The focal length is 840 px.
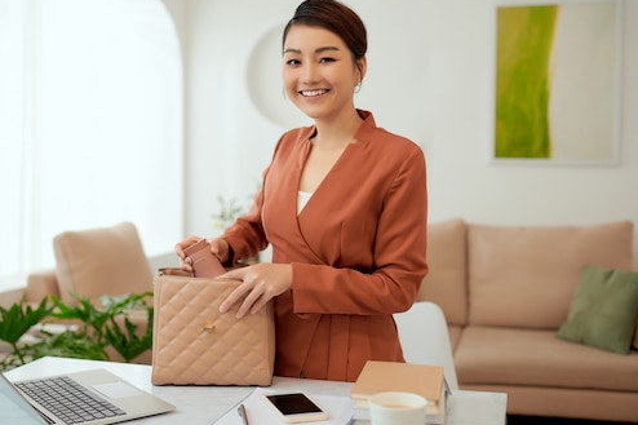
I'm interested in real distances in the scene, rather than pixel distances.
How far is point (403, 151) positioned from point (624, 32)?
343cm

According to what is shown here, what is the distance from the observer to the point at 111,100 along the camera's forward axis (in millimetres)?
4810

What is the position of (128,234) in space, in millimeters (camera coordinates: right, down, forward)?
(-941, 109, 4143)

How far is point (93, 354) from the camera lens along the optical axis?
2.78 metres

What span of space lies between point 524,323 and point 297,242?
2987 millimetres

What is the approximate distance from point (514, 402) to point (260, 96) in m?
2.42

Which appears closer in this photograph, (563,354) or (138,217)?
(563,354)

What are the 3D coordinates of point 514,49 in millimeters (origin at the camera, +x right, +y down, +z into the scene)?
(1082, -901, 4685)

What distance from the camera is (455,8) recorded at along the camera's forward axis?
4.75 m

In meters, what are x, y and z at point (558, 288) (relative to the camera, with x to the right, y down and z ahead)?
(1.21, 0.38, 4.31)

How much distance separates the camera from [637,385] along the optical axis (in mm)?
3714

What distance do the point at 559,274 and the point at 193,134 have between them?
7.75 ft

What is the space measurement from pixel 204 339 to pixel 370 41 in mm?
3615

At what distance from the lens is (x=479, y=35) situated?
473 cm

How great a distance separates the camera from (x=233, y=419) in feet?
4.29

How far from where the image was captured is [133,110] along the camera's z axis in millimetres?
5021

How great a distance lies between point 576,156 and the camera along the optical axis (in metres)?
4.64

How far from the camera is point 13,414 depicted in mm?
1369

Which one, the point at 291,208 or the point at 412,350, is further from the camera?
the point at 412,350

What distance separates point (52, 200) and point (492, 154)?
7.86ft

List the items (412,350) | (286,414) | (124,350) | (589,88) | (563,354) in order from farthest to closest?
1. (589,88)
2. (563,354)
3. (124,350)
4. (412,350)
5. (286,414)

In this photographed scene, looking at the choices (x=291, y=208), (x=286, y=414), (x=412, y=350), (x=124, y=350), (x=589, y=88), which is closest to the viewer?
(x=286, y=414)

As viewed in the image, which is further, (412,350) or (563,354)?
(563,354)
